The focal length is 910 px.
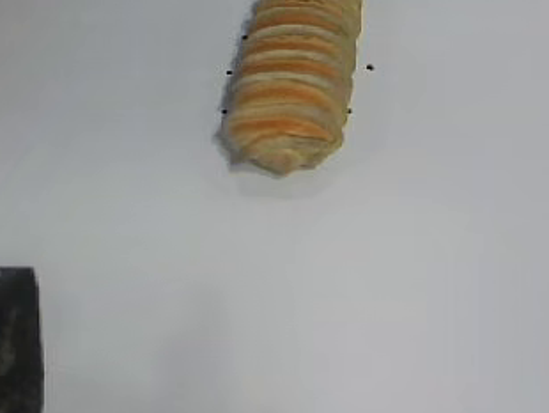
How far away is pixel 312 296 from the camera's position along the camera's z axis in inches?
16.08

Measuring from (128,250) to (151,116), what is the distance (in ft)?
0.287

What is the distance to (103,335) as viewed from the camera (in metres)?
0.405

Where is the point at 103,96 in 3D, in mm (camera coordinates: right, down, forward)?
(-93, -60, 498)

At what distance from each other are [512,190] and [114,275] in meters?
0.192

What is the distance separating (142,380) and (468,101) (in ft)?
0.718

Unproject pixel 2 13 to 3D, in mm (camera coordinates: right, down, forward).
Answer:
(-164, -117, 551)

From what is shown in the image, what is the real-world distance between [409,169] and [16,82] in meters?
0.225

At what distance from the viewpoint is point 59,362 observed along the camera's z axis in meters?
0.399

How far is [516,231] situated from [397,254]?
0.187 ft

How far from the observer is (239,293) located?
41.3 cm

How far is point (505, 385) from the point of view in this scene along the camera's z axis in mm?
376

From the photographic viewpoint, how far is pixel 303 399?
0.379 meters

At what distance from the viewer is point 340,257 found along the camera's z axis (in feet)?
1.380

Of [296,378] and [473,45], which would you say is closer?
[296,378]

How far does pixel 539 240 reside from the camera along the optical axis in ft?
1.373

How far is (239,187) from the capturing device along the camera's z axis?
45.1cm

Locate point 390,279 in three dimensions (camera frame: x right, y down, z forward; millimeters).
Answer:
(52, 32, 411)

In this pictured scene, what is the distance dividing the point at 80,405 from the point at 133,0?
262 mm
